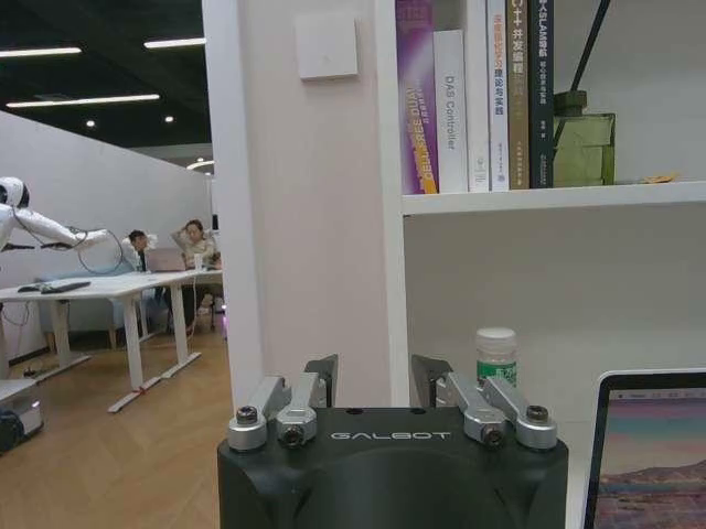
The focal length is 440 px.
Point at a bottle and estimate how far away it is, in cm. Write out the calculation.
Location: (496, 342)
Opposite edges: (478, 356), (515, 356)
Apparent span = 515 - 478 = 37 px
Real span: about 3.8 cm
Depth = focal length * real span / apparent span = 440 * 3.8 / 37 = 45.2 cm
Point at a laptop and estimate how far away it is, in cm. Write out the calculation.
Location: (162, 259)
Opposite edges: (145, 262), (183, 258)
Apparent span = sqrt((183 - 145)^2 + (262 - 258)^2) = 38 px
Real span: about 34.6 cm
Depth = focal length * real span / apparent span = 440 * 34.6 / 38 = 400.6 cm
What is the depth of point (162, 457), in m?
2.025
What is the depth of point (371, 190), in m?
0.649
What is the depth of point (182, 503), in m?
1.693
